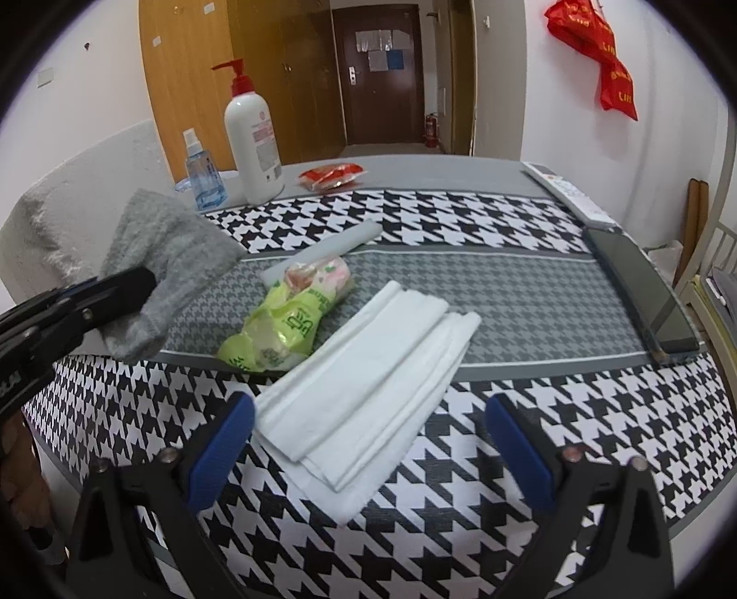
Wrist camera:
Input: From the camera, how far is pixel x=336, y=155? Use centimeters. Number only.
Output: 279.9
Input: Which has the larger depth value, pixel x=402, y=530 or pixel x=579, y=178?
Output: pixel x=579, y=178
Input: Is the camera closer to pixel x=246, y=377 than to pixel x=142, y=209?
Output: No.
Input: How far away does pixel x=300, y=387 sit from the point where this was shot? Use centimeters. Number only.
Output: 13.1
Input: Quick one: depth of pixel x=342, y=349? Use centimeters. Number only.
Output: 14.5
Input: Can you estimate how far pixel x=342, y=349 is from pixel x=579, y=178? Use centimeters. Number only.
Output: 148.1
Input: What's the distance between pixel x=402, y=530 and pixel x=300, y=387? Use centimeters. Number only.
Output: 8.2
